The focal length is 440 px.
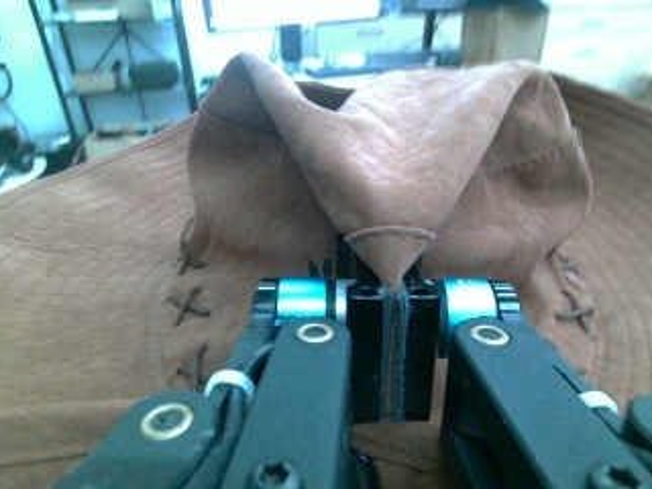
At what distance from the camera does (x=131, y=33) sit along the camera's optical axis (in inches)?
108.79

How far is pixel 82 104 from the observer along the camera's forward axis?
2.727 m

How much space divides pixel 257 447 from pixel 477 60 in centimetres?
164.7

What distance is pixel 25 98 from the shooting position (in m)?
2.650

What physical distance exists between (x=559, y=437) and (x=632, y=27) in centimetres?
335.3

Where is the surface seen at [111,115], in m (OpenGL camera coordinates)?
(-1.357, 0.818, -2.799)

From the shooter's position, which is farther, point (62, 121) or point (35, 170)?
point (62, 121)

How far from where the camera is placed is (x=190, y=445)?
53 mm

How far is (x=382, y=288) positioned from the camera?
0.089 meters

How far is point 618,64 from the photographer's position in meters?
2.661

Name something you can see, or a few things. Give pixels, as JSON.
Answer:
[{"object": "hat", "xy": [102, 306]}]

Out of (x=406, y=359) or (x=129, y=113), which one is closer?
(x=406, y=359)

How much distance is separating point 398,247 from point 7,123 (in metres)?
3.237

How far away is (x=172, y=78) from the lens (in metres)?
2.679

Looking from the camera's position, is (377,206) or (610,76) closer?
(377,206)

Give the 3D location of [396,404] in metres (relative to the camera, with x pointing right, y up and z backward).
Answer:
(0.014, -0.033, -0.090)

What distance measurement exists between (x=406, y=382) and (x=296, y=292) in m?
0.029

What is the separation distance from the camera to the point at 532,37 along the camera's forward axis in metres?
1.470
